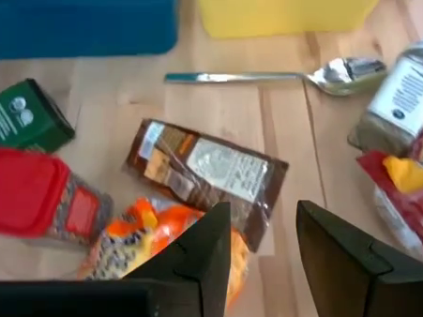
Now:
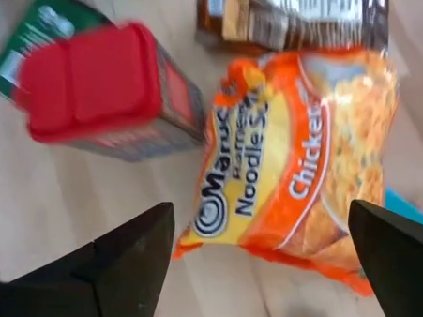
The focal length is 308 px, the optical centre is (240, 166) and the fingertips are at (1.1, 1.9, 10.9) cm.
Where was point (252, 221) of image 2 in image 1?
out of view
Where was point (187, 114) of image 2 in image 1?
[83, 229]
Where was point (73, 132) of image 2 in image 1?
out of view
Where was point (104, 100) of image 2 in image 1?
[4, 211]
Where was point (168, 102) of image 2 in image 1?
[59, 224]
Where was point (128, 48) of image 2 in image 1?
[41, 177]
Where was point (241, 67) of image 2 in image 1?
[142, 206]
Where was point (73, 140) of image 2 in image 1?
out of view
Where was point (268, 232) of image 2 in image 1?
out of view
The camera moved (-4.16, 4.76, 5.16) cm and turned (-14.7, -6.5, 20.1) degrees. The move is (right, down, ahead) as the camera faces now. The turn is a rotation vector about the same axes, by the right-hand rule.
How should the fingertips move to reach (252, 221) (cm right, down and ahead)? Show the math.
In image 1: out of view, so can't triangulate
Depth by eye ~ 15.0 cm
Right of the camera = (x - centre x) * depth / focal length = (252 - 240) * 15.0 / 308 = 0.6 cm
Down from the camera = (y - centre y) * depth / focal length = (221 - 166) * 15.0 / 308 = 2.7 cm
From the fingertips = (right, down, depth) - fingertips = (0.6, 2.7, 15.0) - (1.1, 1.9, 10.9) = (-0.5, 0.8, 4.1) cm
Is that point where the fingertips would close? no
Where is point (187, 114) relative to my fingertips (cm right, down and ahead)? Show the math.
In image 1: (83, 229)
Lens distortion: small
Corrected for the turn = (83, 229) rotated by (14.7, 6.5, -20.1) degrees = (144, 190)
Disparity in y = 190 - 114 = 76 px
Pixels from centre = 190 - 166 = 24 px
Depth = (focal length * move down - pixels from centre * move ahead) / disparity = (308 * 4.76 - 24 * 5.16) / 76 = (1466.08 - 123.84) / 76 = 1342.24 / 76 = 17.7 cm
Right of the camera = (x - centre x) * depth / focal length = (187 - 240) * 17.7 / 308 = -3.0 cm
Down from the camera = (y - centre y) * depth / focal length = (114 - 166) * 17.7 / 308 = -3.0 cm
From the fingertips = (right, down, depth) - fingertips = (-3.0, -3.0, 17.7) - (1.1, 1.9, 10.9) = (-4.1, -4.9, 6.8) cm
Is that point where the fingertips would close? no
